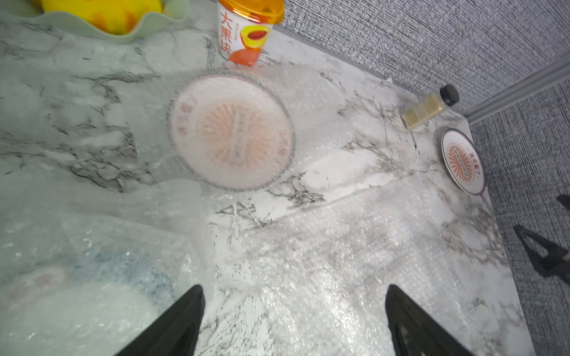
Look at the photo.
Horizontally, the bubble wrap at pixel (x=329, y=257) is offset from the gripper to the right.
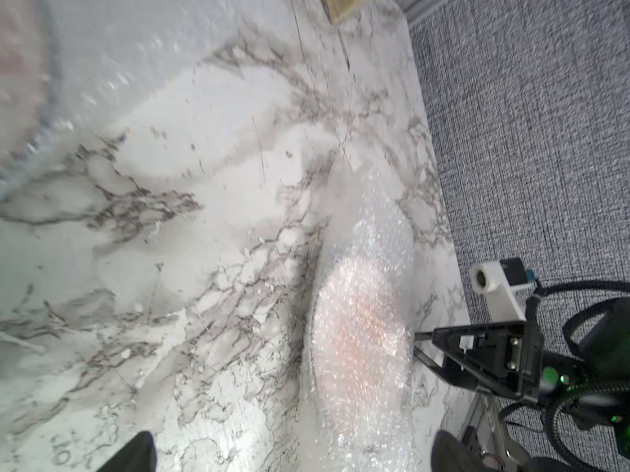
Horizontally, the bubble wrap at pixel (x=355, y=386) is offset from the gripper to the right.
